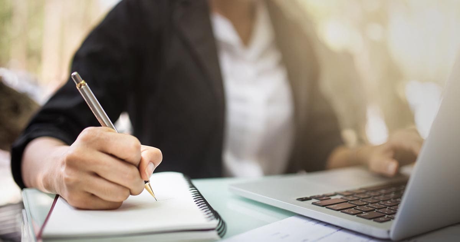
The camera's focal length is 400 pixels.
From the camera's point of view, how much farther is the spot at [384, 173] than the silver pen located at [99, 111] (m)? Round it. Number only. -> 0.24
At what distance from the camera does the notebook page located at [134, 213] appear (m)? Round it. Number only. -> 0.32
The keyboard key located at [329, 202] to the laptop keyboard located at [363, 201], how far (m)? Round it. Number only. -> 0.04
How far away does the laptop keyboard located at [363, 201] sit from the point where this was shot (m)? Round it. Number only. -> 0.40
